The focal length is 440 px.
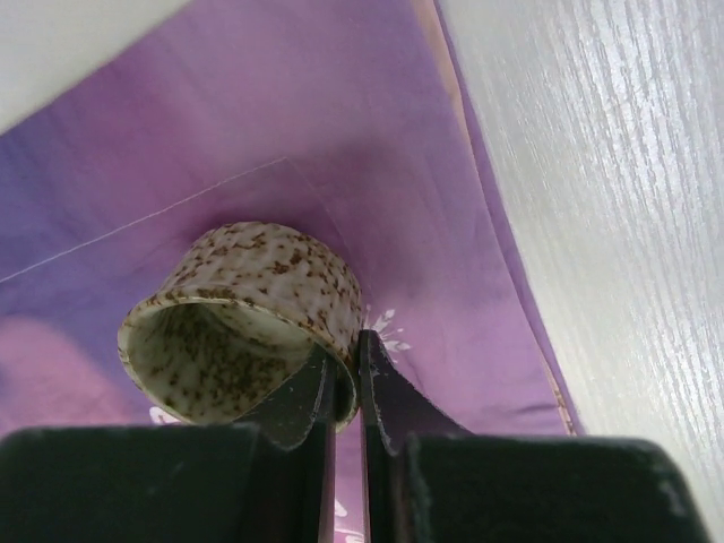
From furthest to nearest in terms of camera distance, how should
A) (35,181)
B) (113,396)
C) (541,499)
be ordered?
(113,396)
(35,181)
(541,499)

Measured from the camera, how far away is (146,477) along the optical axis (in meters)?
0.031

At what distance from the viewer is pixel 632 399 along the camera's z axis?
0.548 ft

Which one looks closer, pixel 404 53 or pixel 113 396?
pixel 404 53

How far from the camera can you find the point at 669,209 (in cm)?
12.4

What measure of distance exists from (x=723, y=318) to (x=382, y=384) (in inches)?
4.73

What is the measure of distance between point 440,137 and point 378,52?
0.028 metres

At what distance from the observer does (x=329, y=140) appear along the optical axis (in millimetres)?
129

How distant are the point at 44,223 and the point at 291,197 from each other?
0.104 meters

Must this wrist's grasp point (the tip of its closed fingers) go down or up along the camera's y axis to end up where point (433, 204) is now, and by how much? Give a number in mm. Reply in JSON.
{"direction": "up", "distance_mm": 42}

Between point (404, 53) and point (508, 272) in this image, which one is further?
point (508, 272)

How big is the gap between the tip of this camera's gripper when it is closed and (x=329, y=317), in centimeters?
2.9

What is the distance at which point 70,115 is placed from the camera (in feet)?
0.461

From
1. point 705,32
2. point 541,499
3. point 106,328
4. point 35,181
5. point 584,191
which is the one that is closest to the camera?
point 541,499

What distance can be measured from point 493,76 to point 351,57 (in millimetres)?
37

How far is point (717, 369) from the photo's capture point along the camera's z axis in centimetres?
15.1

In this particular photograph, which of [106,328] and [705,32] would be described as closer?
[705,32]

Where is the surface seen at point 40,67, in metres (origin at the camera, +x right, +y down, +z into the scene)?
(-0.099, -0.064, 0.135)

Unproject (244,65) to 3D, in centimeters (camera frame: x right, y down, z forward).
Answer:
(-3.2, -5.8, 12.1)

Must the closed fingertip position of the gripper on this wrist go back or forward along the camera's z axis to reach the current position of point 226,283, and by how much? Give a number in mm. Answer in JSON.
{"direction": "back", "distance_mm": 36}

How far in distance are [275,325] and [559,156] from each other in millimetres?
106

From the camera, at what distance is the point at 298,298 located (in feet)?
0.386

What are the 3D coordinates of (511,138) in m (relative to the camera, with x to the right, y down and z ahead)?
(0.041, -0.037, 0.121)

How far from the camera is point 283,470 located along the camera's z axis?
4.4cm

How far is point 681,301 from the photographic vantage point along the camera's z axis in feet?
0.457

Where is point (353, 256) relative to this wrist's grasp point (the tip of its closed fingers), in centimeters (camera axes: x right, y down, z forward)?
(0.1, -2.7, 0.2)

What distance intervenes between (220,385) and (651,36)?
0.159 meters
